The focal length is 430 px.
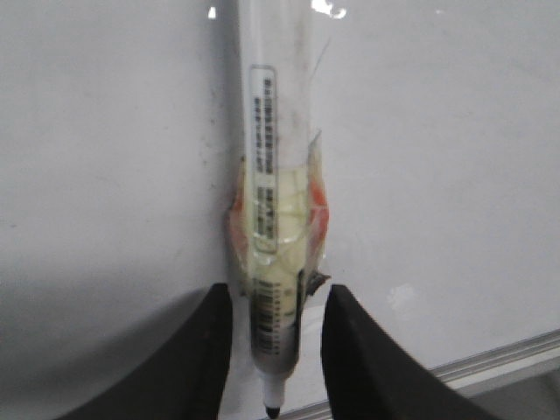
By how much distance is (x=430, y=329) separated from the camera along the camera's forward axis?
0.170m

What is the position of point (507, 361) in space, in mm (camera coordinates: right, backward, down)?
(99, -189, 74)

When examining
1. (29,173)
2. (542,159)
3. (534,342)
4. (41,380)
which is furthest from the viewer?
(534,342)

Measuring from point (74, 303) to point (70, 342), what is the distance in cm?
1.4

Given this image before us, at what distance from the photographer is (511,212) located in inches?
6.21

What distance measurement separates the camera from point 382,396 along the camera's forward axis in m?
0.067

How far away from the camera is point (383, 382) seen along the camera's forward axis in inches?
2.82

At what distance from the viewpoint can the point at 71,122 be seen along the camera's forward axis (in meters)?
0.108

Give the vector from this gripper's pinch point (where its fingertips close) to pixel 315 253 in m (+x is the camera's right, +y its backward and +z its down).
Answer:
(0.010, -0.008, -0.015)

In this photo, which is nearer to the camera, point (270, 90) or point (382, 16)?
point (270, 90)

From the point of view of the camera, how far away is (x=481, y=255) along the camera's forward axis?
0.162m

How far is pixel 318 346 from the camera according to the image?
0.158m

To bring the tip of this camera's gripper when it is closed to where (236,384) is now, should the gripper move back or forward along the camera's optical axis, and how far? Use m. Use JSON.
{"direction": "forward", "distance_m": 0.038}

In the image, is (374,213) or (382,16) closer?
(382,16)

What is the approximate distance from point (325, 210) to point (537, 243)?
9.6cm

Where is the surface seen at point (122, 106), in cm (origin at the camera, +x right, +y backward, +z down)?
(-4.0, -10.9, -2.2)

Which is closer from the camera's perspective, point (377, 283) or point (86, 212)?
point (86, 212)

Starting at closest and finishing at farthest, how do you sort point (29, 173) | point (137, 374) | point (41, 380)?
point (137, 374) < point (29, 173) < point (41, 380)

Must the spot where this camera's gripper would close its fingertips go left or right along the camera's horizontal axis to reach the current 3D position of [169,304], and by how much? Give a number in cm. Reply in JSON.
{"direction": "left", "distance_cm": 3.4}

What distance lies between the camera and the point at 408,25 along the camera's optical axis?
0.122 meters

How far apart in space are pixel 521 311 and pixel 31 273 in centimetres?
18.1

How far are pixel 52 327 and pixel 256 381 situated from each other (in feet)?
0.234

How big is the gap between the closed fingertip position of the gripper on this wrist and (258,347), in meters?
0.011

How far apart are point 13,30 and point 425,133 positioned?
4.47 inches

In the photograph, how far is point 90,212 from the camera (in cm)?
11.7

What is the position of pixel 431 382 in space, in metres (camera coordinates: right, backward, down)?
(0.025, -0.073, 0.032)
